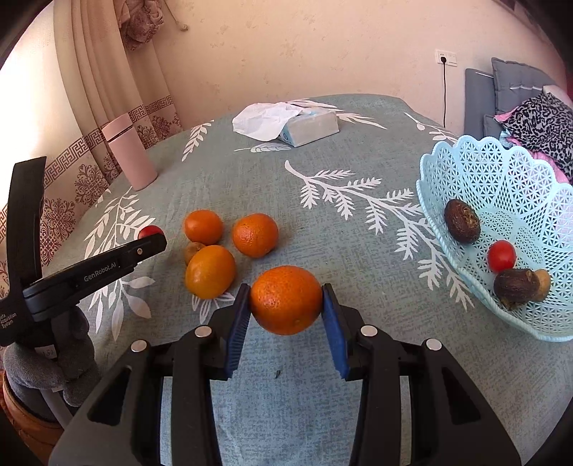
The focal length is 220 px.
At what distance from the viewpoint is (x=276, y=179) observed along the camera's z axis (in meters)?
0.27

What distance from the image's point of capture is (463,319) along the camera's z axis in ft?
0.35

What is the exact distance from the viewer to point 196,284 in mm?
154

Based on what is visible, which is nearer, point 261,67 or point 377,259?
point 377,259

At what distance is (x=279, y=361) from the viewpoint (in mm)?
123

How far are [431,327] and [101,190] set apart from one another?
2.411 feet

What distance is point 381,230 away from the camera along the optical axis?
180mm

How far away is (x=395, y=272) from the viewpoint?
0.490 ft

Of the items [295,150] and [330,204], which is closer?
[330,204]

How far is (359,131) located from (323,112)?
0.225 ft

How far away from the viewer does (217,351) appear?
0.223ft

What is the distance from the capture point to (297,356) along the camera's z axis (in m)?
0.12

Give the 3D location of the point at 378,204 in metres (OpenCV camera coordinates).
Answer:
(0.094, -0.030, 0.204)

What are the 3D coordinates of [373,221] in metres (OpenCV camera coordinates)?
(0.082, -0.012, 0.189)

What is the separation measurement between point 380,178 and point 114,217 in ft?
1.42

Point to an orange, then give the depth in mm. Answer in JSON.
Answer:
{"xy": [285, 299], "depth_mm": 102}

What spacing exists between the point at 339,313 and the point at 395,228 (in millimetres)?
125

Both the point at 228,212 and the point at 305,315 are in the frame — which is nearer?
the point at 305,315

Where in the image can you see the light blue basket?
(501, 172)
